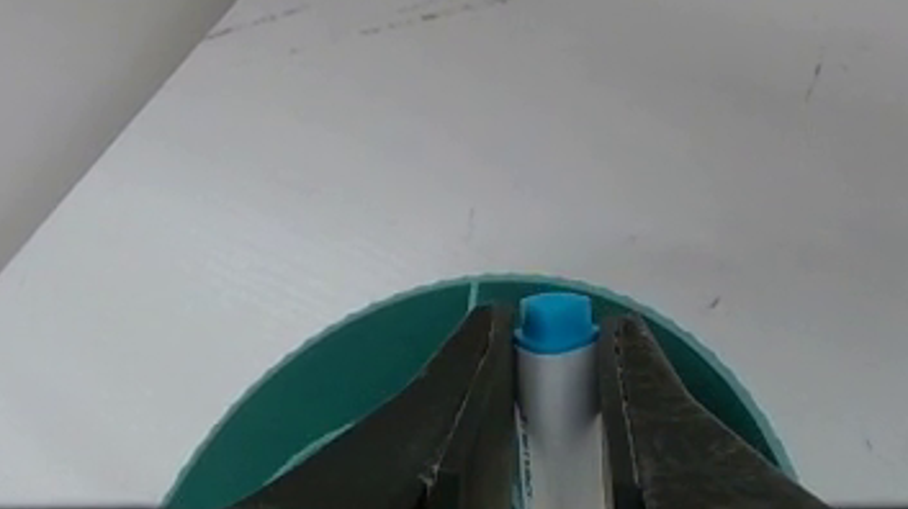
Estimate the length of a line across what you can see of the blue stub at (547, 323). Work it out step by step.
Actual span ≈ 1.1 cm
Edges: (518, 323), (592, 323)
Span in the image = 592 - 518 = 74 px
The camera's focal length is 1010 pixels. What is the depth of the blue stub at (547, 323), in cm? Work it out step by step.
Depth = focal length * actual span / span in the image = 1010 * 1.1 / 74 = 15.0 cm
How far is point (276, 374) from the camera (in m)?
0.229
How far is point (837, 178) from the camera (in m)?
0.324
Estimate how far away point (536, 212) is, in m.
0.357
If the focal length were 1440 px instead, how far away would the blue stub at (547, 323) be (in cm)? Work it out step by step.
Depth = focal length * actual span / span in the image = 1440 * 1.1 / 74 = 21.4 cm
